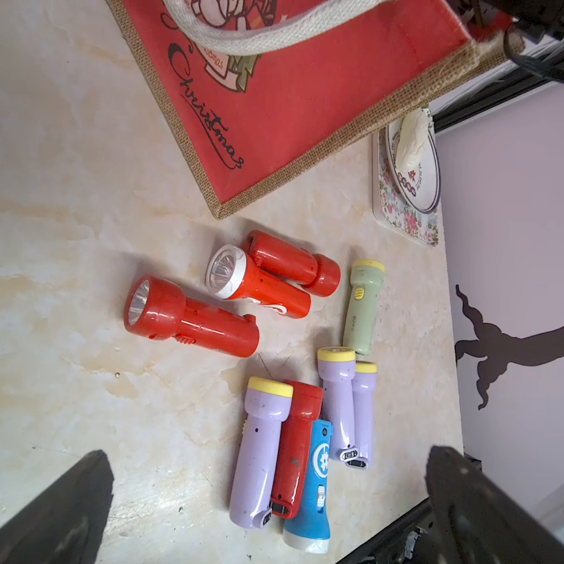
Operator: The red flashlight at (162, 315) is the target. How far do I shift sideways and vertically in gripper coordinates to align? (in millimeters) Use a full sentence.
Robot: To center the red flashlight at (162, 315) on the tool axis, the gripper moves 80 millimeters left and 45 millimeters down.
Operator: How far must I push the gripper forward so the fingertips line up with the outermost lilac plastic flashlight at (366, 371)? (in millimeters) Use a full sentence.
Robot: For the fingertips to be even with the outermost lilac plastic flashlight at (366, 371), the arm must advance 264 millimeters.
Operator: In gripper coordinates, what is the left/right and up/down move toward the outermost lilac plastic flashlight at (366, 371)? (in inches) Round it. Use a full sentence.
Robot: Aligning the claw with the outermost lilac plastic flashlight at (366, 371) in the gripper frame takes 5 inches right and 8 inches down.
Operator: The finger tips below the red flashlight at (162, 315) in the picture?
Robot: Yes.
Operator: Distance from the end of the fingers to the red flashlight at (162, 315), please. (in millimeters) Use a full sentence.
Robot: The separation between the fingertips and the red flashlight at (162, 315) measures 176 millimeters.
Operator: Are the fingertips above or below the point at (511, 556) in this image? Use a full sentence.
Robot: The fingertips appear above the point at (511, 556) in the image.
